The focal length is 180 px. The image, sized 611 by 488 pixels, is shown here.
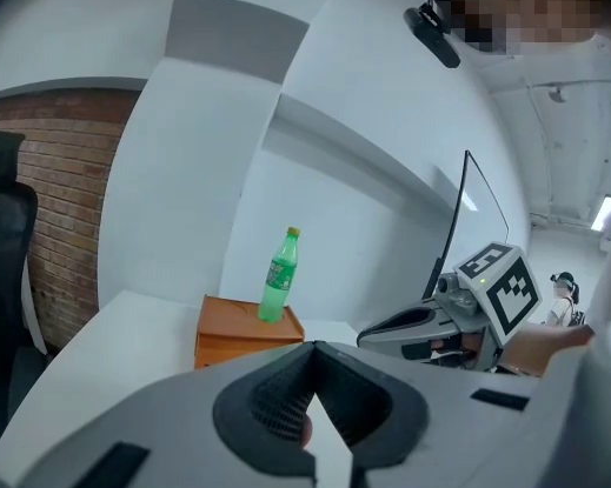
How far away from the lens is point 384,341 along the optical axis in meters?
0.15

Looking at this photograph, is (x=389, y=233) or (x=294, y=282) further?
(x=389, y=233)

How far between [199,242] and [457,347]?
1.829ft

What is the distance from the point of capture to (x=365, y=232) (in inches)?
33.65

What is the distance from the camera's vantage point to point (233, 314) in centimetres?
38.7

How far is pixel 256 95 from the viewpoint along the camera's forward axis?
0.43 m

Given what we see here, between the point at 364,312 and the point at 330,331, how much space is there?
1.522ft

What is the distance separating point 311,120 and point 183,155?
458 millimetres

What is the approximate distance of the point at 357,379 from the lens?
61mm

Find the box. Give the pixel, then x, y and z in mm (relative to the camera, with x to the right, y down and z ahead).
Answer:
(239, 333), at (-138, 184, 330)

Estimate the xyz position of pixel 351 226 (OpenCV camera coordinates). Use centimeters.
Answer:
(21.6, -8.5, 82.3)

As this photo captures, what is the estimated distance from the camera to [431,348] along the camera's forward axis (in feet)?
0.43

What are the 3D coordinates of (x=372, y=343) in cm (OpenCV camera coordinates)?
(7.1, 10.4, 16.3)

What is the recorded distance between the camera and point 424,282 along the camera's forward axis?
3.606 feet

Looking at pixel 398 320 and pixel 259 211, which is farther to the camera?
pixel 259 211

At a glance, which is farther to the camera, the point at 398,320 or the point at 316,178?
the point at 316,178

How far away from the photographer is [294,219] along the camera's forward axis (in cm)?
72.7

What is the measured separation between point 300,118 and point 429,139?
0.65 m
